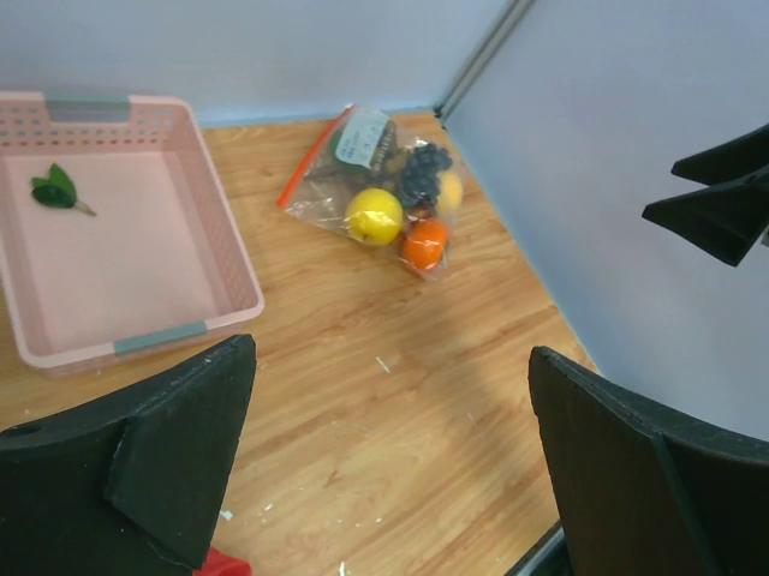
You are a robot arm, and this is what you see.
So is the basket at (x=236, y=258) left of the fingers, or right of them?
Left
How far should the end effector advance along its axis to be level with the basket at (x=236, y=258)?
280 millimetres
